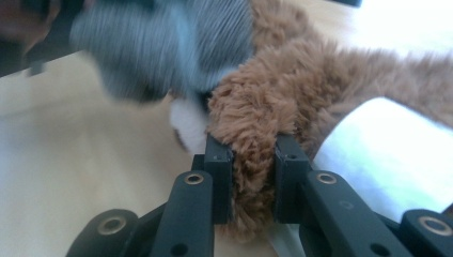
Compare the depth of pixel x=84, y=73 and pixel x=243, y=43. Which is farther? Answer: pixel x=84, y=73
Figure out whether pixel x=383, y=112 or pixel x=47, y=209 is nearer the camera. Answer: pixel x=383, y=112
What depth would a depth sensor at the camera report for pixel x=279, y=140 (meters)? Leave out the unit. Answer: 0.087
